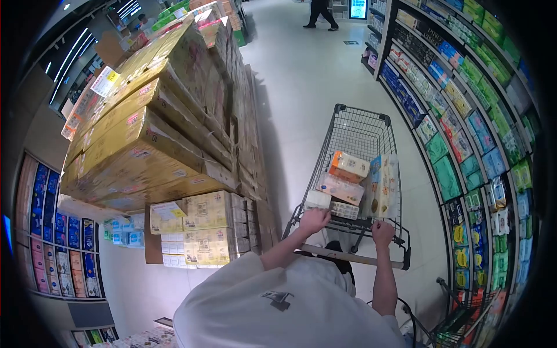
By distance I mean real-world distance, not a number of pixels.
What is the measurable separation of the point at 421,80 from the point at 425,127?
0.510 meters

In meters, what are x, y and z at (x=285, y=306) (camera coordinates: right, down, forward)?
(0.017, 0.218, 0.239)

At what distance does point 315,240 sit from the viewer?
4.599ft

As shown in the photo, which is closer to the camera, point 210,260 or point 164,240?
point 210,260

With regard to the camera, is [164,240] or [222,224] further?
[164,240]

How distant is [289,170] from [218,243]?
1208mm

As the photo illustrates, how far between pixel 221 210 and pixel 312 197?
0.376 metres

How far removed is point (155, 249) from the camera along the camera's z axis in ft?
2.268

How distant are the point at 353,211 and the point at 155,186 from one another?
86.9cm

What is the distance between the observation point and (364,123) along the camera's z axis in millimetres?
1019

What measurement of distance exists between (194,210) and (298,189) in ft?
3.734

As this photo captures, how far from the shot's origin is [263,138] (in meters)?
1.835

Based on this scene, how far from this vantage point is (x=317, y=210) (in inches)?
24.96

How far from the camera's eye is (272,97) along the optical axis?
2.015 m

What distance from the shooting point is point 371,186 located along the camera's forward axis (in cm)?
82.0

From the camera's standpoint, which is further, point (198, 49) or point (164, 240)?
point (164, 240)

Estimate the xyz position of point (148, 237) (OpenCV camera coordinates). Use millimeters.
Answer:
(-637, 309, 690)

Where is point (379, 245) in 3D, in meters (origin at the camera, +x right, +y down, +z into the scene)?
(0.376, 0.253, 0.528)

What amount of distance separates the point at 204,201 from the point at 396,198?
2.841 ft

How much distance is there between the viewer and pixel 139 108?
30.1 cm

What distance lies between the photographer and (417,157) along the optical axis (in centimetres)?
142.1
